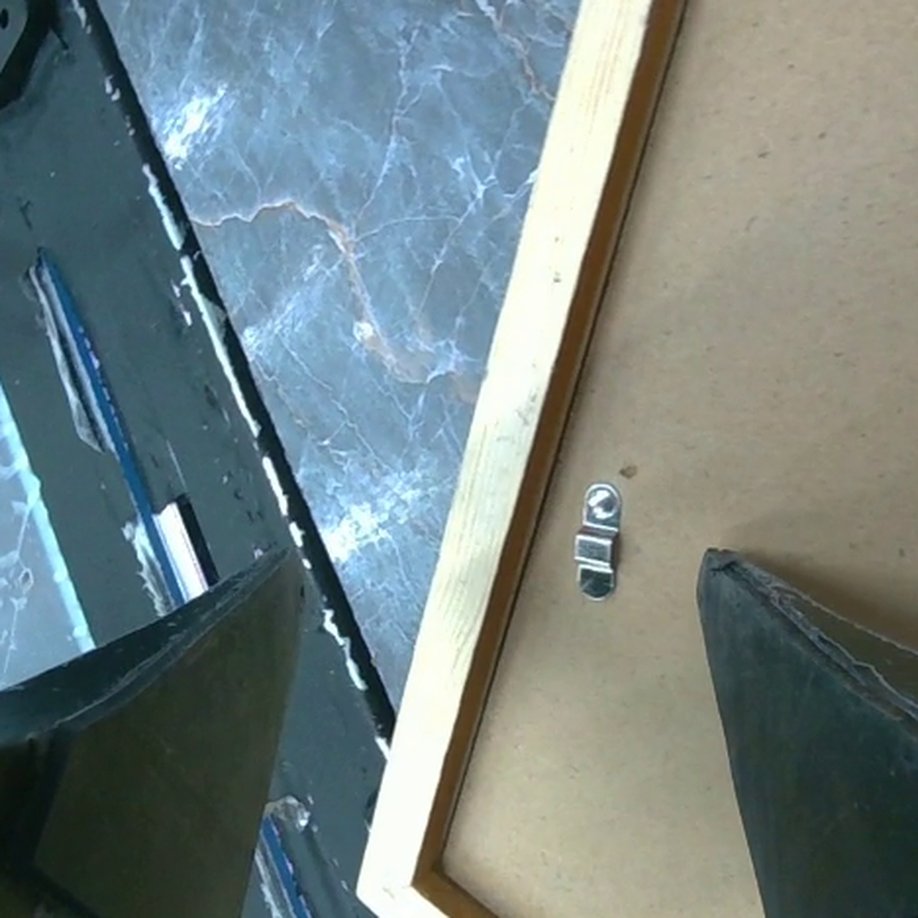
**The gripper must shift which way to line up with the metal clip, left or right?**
Right.

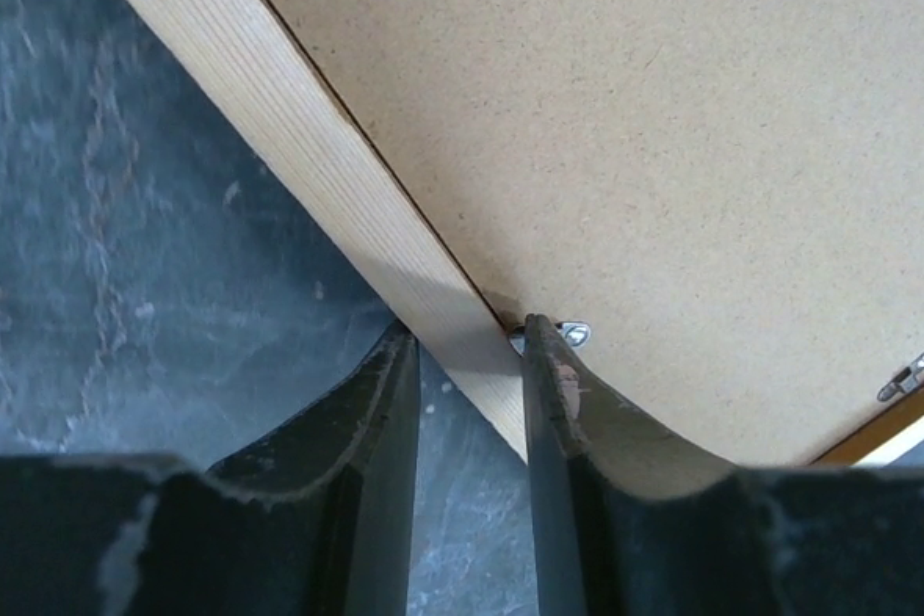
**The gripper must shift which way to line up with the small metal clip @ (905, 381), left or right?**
Right.

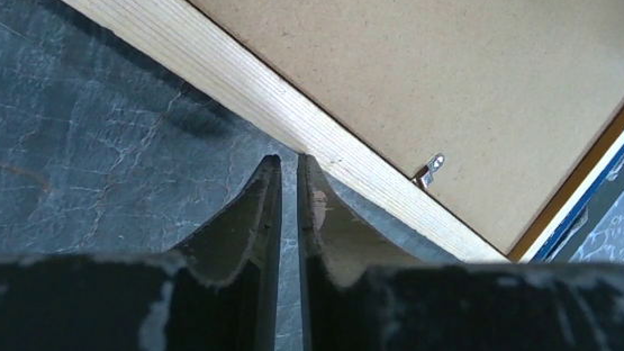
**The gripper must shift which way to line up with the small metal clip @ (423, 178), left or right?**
Right.

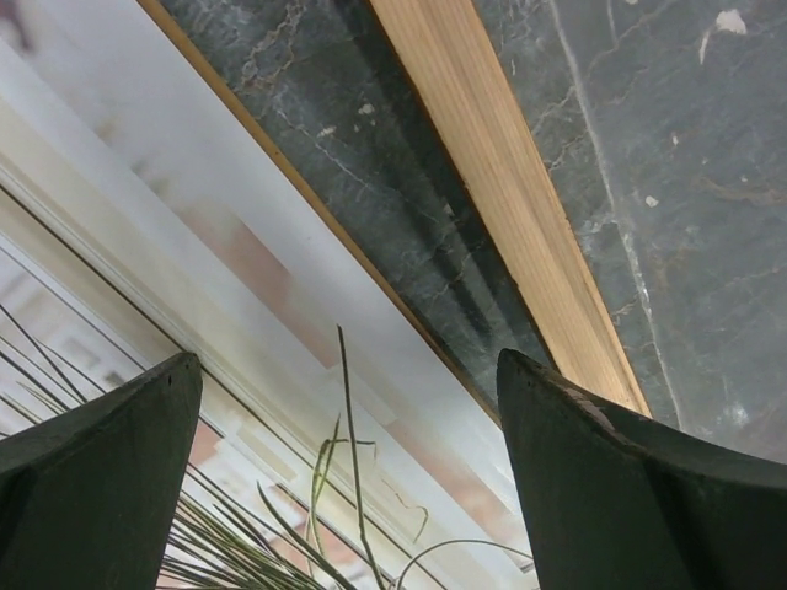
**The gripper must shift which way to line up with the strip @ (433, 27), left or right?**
Right.

